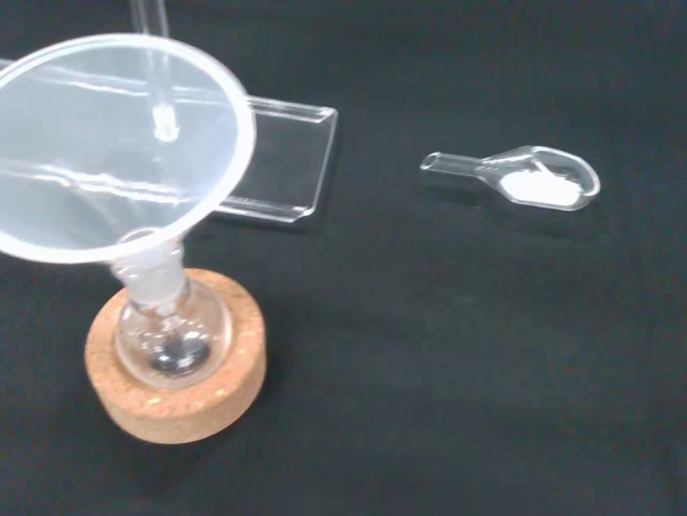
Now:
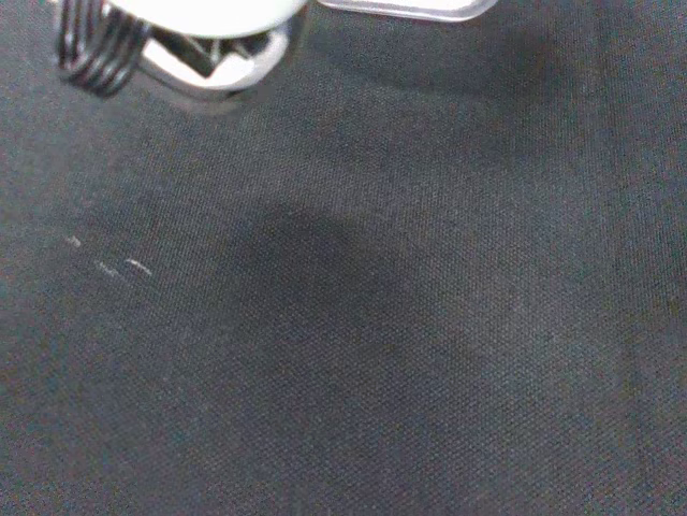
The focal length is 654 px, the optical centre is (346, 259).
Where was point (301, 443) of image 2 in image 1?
[541, 353]
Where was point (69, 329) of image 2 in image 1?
[450, 315]
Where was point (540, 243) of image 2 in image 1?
[616, 291]
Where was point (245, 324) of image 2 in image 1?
[512, 315]
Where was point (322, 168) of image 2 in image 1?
[527, 261]
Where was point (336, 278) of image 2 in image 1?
[542, 301]
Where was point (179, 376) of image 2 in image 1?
[494, 331]
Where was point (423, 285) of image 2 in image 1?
[574, 304]
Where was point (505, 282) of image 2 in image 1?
[604, 304]
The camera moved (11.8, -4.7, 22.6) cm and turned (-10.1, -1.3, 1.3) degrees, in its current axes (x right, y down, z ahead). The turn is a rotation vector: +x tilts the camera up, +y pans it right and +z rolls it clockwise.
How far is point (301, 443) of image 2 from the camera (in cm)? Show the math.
In image 1: (541, 353)
Lens distortion: small
Without the rotation = (541, 353) rotated by (10.1, 1.3, -1.3) degrees = (556, 233)
Shift in x = 556 - 301 = 255 px
Pixels from centre = 556 - 346 = 210 px
Depth = (focal length · move right - pixels from centre · move ahead) / shift = (654 · 11.8 - 210 · 22.6) / 255 = (7717.2 - 4746) / 255 = 2971.2 / 255 = 11.7 cm
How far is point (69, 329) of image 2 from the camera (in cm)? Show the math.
In image 1: (450, 315)
Lens distortion: small
Without the rotation = (450, 315) rotated by (10.1, 1.3, -1.3) degrees = (465, 197)
Shift in x = 465 - 69 = 396 px
Pixels from centre = 465 - 346 = 119 px
Depth = (focal length · move right - pixels from centre · move ahead) / shift = (654 · 11.8 - 119 · 22.6) / 396 = (7717.2 - 2689.4) / 396 = 5027.8 / 396 = 12.7 cm
